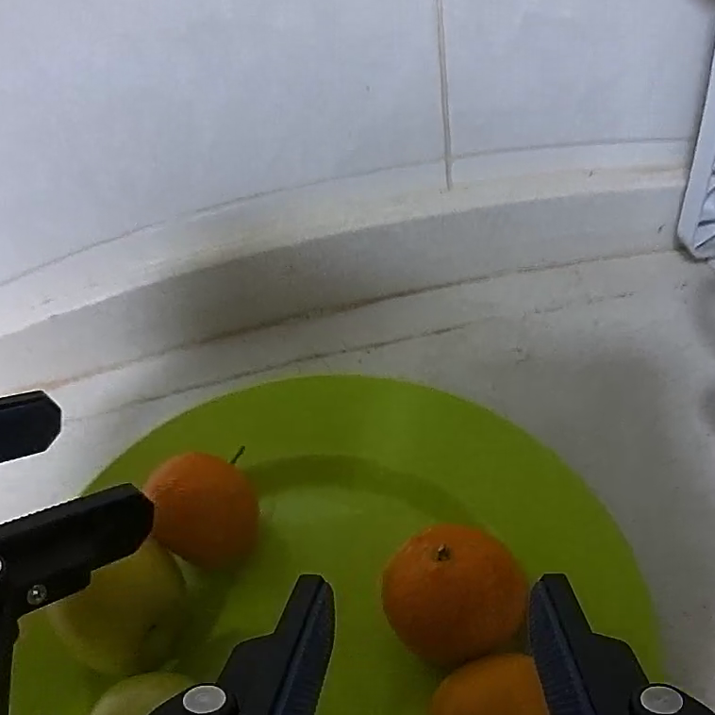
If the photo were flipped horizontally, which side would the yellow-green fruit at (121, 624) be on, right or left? right
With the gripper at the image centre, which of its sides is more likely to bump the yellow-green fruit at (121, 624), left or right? left
